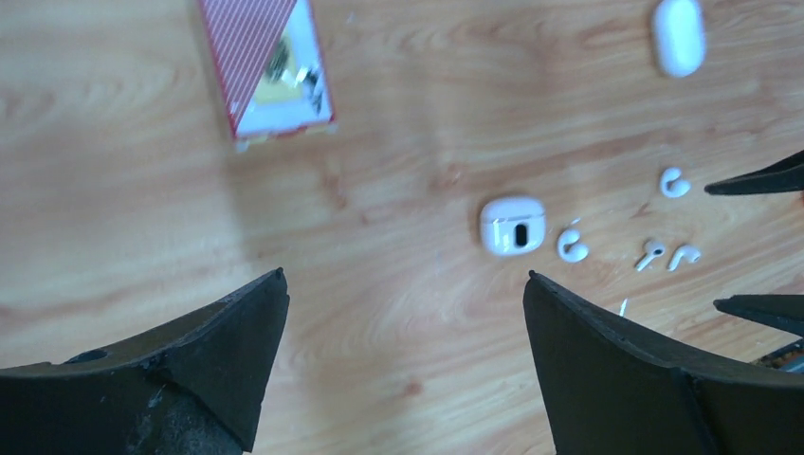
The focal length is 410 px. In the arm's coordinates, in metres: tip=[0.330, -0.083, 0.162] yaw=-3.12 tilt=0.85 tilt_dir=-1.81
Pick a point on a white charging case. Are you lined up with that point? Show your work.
White charging case: at (512, 215)
Where the gripper would land, going straight down: (344, 237)
Offset right in the image ~ 0.123 m
Offset up in the image ~ 0.016 m
Image right, in the arm's axes = (cos(yaw), sin(yaw)) = (cos(-3.12), sin(-3.12)) = (-1.000, -0.022)
Image up, in the arm's axes = (-sin(yaw), cos(yaw)) = (0.022, -1.000)
Move = offset right * image right + offset up * image up = 0.123 * (-1.000, -0.022) + 0.016 * (0.022, -1.000) = (-0.123, -0.019) m
Target = tip + move = (0.330, -0.083) + (-0.123, -0.019) = (0.207, -0.102) m
Length of the move = sqrt((-0.123)**2 + (-0.019)**2) = 0.124 m
Lined up (within 0.02 m)? 0.124 >= 0.02, so no
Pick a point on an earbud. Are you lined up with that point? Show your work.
Earbud: at (574, 251)
Where the gripper would land, going straight down: (344, 237)
Offset right in the image ~ 0.194 m
Offset up in the image ~ -0.015 m
Image right, in the arm's axes = (cos(yaw), sin(yaw)) = (cos(-3.12), sin(-3.12)) = (-1.000, -0.022)
Image up, in the arm's axes = (-sin(yaw), cos(yaw)) = (0.022, -1.000)
Move = offset right * image right + offset up * image up = 0.194 * (-1.000, -0.022) + (-0.015) * (0.022, -1.000) = (-0.194, 0.011) m
Target = tip + move = (0.330, -0.083) + (-0.194, 0.011) = (0.136, -0.072) m
Length of the move = sqrt((-0.194)**2 + 0.011**2) = 0.194 m
Lined up (within 0.02 m)? 0.194 >= 0.02, so no
